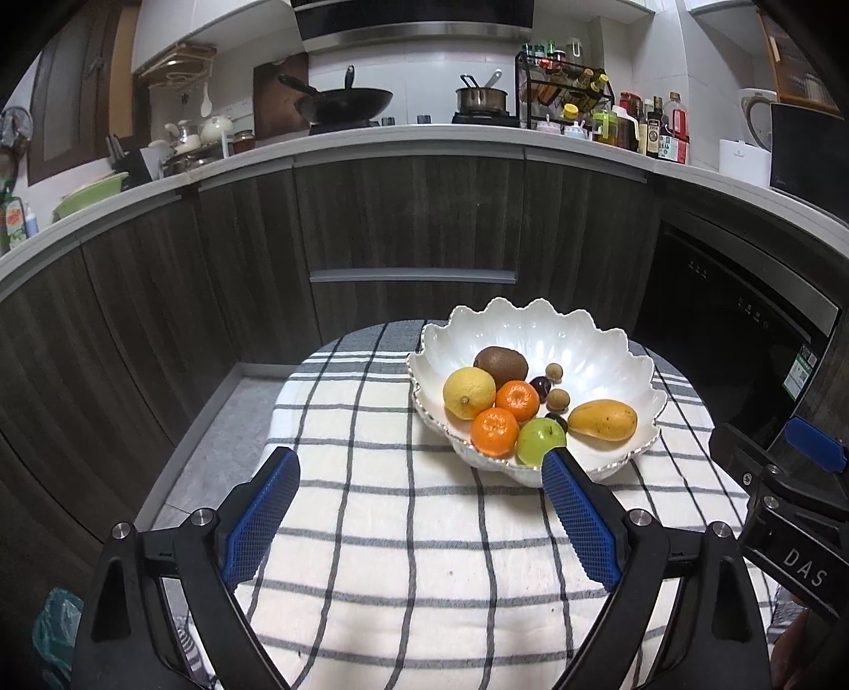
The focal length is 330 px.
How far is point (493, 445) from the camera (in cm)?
28.4
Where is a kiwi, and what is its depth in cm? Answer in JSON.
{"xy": [500, 361], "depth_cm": 34.9}
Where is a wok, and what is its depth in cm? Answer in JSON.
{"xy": [340, 104], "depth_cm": 73.3}
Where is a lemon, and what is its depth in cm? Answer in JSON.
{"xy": [468, 393], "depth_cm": 30.4}
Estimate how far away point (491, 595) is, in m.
0.20
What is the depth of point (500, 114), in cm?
77.8
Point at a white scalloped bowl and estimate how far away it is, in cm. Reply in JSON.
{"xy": [595, 351], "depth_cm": 38.8}
